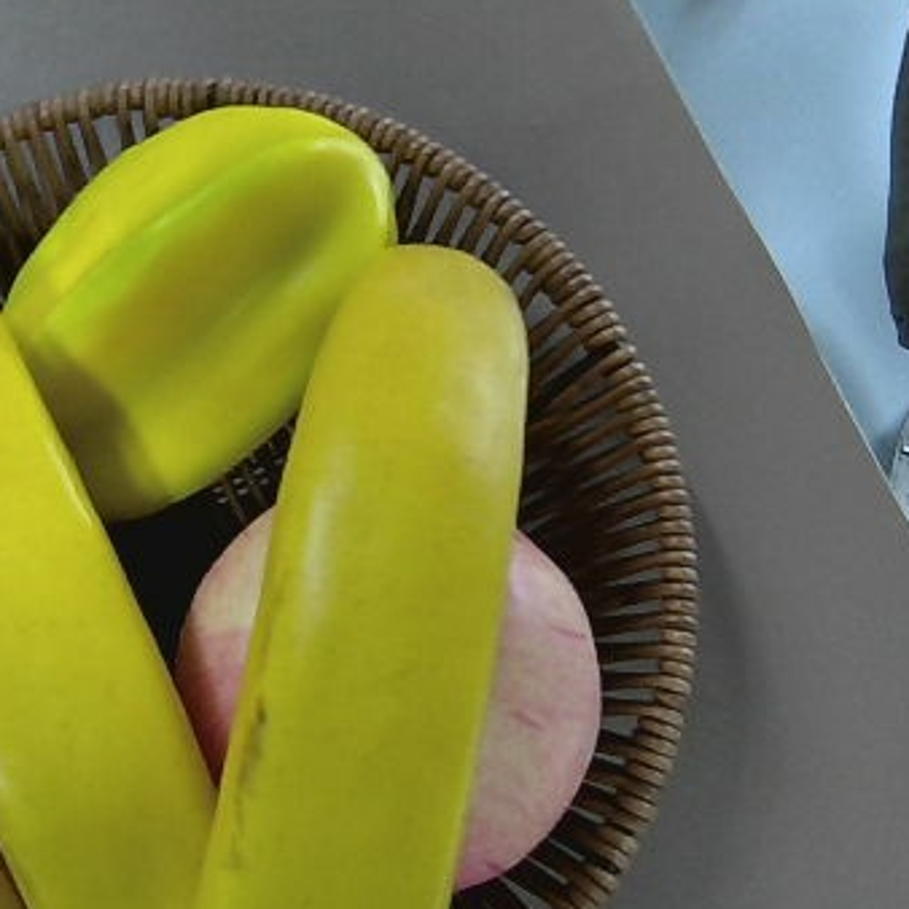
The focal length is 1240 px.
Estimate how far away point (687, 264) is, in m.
0.312
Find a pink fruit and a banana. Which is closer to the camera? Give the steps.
Pink fruit: at (544, 708), depth: about 22.0 cm
Banana: at (348, 775), depth: about 18.2 cm
Comparison: 18.2 < 22.0
Closer: banana
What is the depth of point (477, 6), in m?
0.327
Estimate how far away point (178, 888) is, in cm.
20.4
